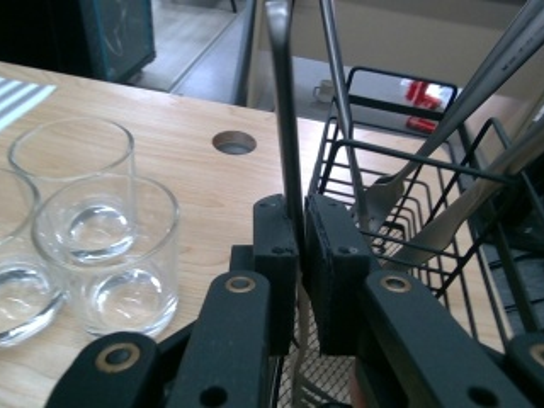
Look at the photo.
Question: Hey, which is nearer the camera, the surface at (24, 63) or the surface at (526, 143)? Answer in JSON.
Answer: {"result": "surface at (526, 143)"}

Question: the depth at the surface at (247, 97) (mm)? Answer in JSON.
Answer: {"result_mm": 1706}

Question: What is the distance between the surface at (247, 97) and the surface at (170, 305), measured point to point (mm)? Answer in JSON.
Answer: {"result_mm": 1578}

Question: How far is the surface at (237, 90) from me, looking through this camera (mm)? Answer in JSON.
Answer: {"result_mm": 1670}

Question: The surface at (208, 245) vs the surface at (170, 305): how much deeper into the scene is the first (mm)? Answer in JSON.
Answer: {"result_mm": 67}

